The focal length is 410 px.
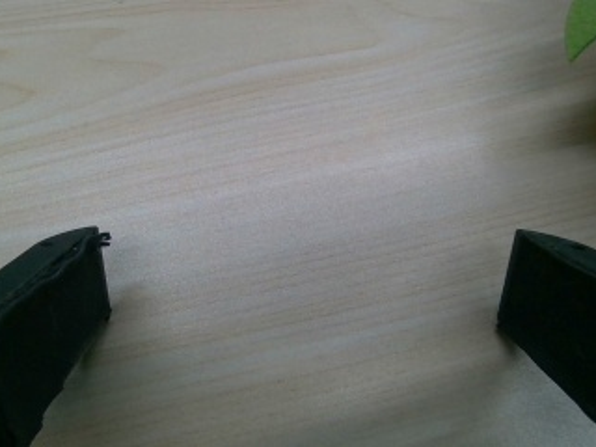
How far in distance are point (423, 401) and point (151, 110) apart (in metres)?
0.112

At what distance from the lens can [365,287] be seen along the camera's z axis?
0.350ft

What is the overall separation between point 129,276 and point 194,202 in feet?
0.089

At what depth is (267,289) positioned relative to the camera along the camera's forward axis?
0.342ft

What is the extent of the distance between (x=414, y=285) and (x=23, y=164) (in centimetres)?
11.6

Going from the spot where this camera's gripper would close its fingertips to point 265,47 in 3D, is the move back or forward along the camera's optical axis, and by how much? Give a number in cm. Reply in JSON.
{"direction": "forward", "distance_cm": 2.7}

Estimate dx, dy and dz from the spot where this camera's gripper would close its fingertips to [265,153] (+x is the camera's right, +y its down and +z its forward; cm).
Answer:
(-1.1, -2.9, 0.8)

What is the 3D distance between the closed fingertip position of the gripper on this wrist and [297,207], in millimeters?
12

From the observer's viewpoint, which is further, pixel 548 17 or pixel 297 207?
pixel 548 17

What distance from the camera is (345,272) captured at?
108mm

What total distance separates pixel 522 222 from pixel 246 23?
0.370ft

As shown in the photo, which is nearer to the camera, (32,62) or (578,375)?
(578,375)

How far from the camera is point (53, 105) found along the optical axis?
123mm

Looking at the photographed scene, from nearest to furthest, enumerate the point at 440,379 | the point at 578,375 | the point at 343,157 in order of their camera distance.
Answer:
1. the point at 578,375
2. the point at 440,379
3. the point at 343,157

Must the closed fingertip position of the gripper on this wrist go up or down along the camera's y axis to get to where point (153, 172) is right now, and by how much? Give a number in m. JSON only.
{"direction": "up", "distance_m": 0.023}

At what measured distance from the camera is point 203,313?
10.0 centimetres

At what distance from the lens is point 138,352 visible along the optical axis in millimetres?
95

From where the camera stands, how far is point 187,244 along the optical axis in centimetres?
10.8

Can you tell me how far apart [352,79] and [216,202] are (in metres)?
0.064

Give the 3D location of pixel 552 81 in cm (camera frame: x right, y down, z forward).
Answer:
(8.6, -4.9, 14.4)

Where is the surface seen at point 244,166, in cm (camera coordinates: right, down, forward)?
(-1.6, -1.7, 12.0)

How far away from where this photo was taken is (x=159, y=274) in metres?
0.104

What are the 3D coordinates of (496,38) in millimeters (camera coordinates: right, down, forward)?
(71, -67, 152)

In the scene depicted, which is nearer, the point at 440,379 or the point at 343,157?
the point at 440,379

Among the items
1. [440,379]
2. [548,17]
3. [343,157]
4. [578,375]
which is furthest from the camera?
[548,17]

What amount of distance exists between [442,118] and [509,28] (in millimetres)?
53

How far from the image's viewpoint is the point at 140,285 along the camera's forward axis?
0.335 feet
